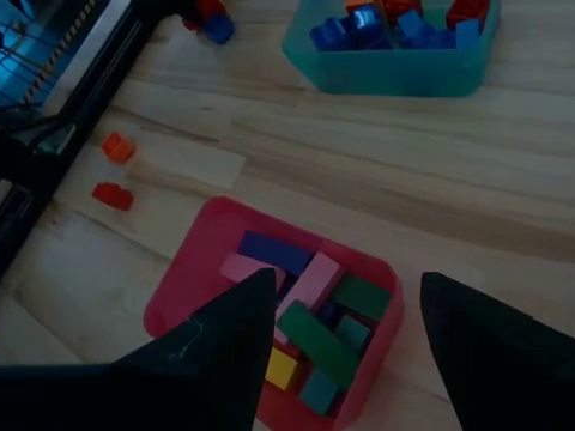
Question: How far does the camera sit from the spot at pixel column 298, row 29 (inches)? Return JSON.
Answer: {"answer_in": 15.3}

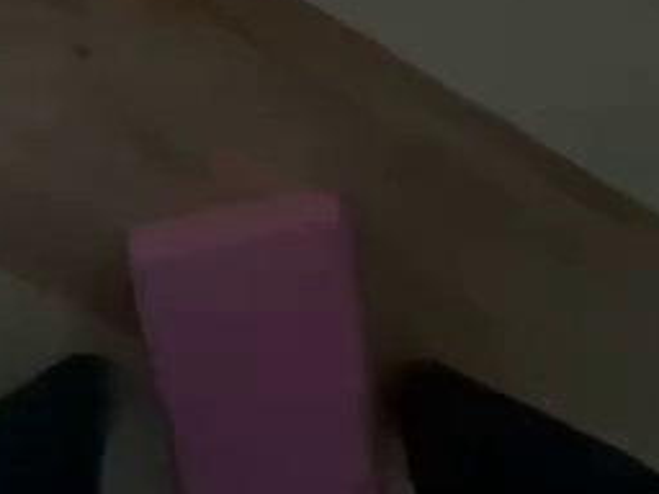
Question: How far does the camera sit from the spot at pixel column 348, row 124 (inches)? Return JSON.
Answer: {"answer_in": 3.9}

